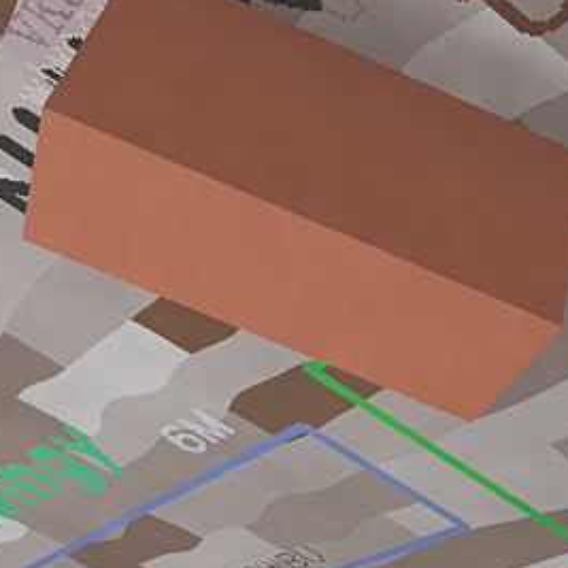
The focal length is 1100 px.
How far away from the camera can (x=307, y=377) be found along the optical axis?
266 millimetres

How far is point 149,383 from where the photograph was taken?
0.289m

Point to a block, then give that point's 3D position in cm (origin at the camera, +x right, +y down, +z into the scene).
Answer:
(305,194), at (0.3, -1.3, 16.4)

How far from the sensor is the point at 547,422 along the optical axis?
25.2 cm

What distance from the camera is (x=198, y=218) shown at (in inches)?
6.65

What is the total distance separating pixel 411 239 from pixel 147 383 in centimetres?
13.9

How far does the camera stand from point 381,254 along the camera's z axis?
6.43 inches

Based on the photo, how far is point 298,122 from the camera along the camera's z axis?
17.2 cm

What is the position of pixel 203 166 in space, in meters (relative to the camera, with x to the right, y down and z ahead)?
(-0.012, -0.017, 0.162)

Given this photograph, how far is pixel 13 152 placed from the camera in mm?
231

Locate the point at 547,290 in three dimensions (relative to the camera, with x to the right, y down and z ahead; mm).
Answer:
(41, 1, 168)

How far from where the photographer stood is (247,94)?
172 mm
